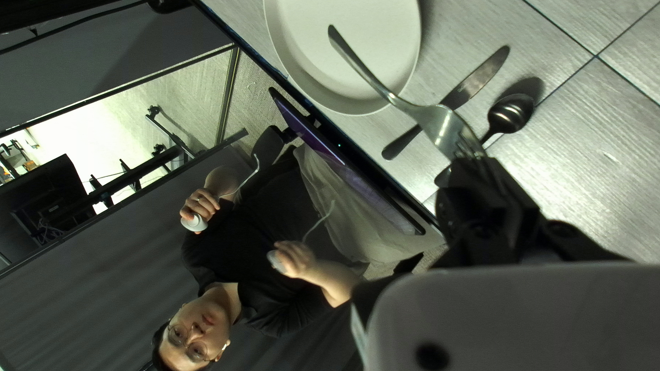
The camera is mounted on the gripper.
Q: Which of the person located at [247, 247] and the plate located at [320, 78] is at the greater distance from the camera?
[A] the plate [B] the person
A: B
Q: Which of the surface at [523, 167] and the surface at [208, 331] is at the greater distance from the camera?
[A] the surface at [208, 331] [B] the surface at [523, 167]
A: A
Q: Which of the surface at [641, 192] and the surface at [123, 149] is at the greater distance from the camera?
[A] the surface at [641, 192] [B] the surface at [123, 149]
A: B
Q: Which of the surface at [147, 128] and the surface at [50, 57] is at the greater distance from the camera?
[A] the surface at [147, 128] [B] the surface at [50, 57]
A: A
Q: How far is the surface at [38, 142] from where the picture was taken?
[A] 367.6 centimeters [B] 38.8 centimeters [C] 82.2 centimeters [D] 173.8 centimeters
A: A
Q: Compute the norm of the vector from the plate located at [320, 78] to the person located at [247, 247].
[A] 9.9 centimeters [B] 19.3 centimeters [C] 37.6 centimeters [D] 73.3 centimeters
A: D
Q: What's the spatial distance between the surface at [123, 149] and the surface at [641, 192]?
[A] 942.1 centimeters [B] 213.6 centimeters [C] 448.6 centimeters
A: C
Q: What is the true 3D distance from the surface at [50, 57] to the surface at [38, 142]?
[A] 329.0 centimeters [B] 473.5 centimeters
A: A
